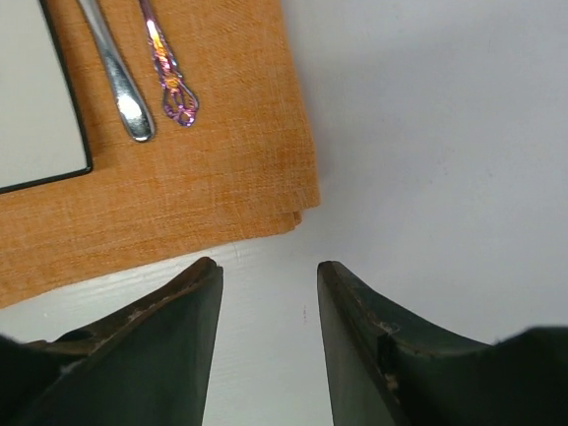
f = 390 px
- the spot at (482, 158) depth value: 28 centimetres.
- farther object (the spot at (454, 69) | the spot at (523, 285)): The spot at (523, 285).
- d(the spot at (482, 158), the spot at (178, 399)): 26 centimetres.
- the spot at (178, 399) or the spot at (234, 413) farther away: The spot at (234, 413).
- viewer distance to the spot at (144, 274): 26 centimetres.
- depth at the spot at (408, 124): 26 centimetres.
